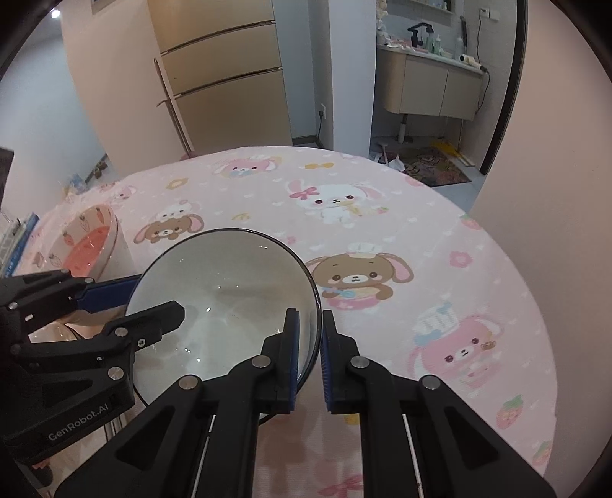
the spot at column 181, row 192 observed depth (cm):
27.5
the spot at column 274, row 209 observed depth (cm):
23.6
the spot at column 198, row 74 observed depth (cm):
73.8
the spot at column 165, row 163 observed depth (cm):
143.3
